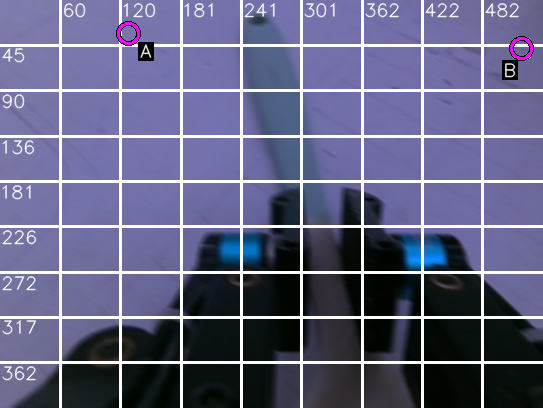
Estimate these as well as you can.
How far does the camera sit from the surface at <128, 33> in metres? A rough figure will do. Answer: 0.17
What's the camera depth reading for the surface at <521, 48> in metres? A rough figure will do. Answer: 0.15
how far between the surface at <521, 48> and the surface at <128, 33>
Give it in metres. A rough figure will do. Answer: 0.17
